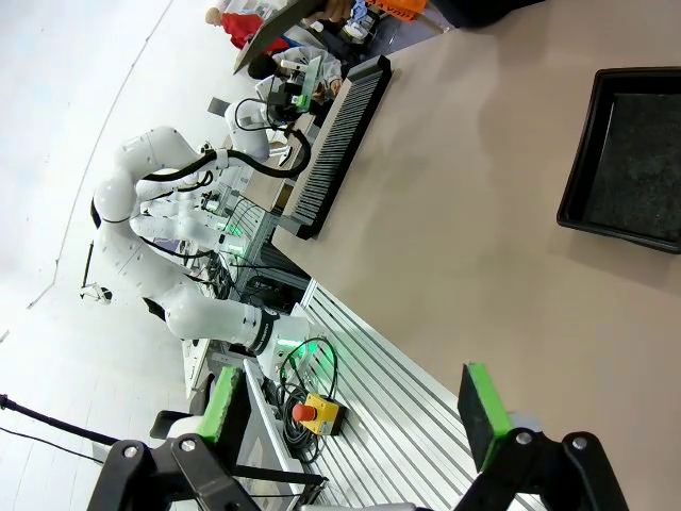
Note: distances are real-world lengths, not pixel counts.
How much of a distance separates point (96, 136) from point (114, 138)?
26.4cm

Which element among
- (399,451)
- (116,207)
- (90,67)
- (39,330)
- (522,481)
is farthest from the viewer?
(90,67)

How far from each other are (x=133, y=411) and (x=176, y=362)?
136.1cm

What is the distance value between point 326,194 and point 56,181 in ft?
16.476

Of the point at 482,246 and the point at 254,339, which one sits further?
the point at 254,339

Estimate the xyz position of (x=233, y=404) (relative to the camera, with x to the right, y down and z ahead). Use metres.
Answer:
(-0.035, 0.046, 0.116)

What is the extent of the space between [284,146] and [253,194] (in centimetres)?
50.1

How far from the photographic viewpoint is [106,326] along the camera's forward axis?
4395 mm

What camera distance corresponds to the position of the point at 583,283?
309 mm

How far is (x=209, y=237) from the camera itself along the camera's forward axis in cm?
208.2

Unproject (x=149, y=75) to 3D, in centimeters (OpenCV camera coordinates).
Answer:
(-247.3, -243.4, 408.8)

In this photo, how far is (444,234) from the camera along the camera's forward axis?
51.2 centimetres

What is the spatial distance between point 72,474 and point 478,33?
11.235 ft

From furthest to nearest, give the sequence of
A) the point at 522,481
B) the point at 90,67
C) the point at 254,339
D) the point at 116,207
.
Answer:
the point at 90,67 > the point at 254,339 > the point at 116,207 > the point at 522,481

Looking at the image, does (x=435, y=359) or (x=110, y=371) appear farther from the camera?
(x=110, y=371)

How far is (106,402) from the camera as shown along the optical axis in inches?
122.55

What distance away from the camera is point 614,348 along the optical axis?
0.858ft

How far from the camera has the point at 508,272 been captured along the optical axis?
39.5 centimetres

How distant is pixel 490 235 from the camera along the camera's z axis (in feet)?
1.432

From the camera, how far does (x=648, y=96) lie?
10.63 inches

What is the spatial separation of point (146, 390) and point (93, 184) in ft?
9.063

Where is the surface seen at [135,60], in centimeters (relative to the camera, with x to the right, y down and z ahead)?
(-265.1, -262.6, 394.5)

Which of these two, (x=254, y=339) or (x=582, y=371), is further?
(x=254, y=339)
